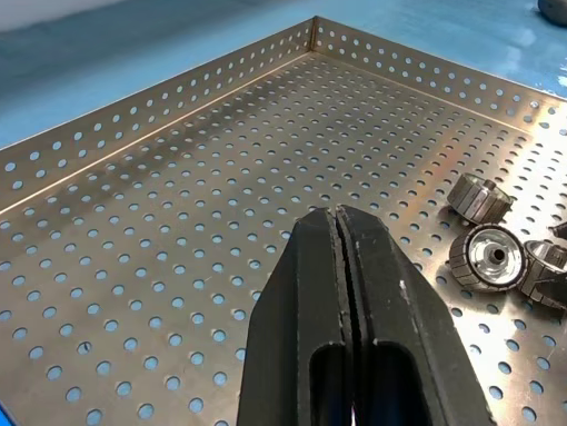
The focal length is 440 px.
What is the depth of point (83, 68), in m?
0.433
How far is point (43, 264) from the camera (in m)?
0.240
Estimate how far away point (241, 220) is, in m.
0.281
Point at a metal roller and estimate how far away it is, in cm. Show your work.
Pixel: (478, 200)
Edges: (456, 182), (501, 217)
Size in the image = sqrt((501 - 456)^2 + (217 - 182)^2) = 57 px
Physical size: about 3.6 cm
Distance = focal length * physical size / size in the image = 440 * 3.6 / 57 = 27.8 cm
